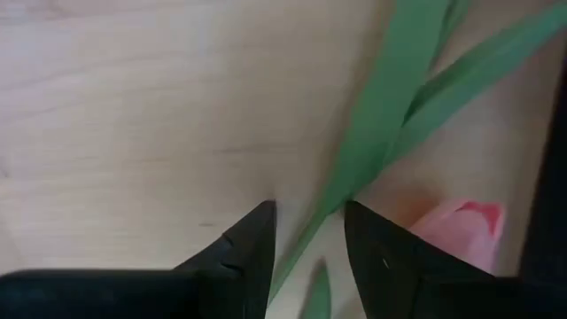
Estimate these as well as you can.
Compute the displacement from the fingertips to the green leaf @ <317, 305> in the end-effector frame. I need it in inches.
0.2 inches to the right / 2.1 inches down / 0.2 inches forward.
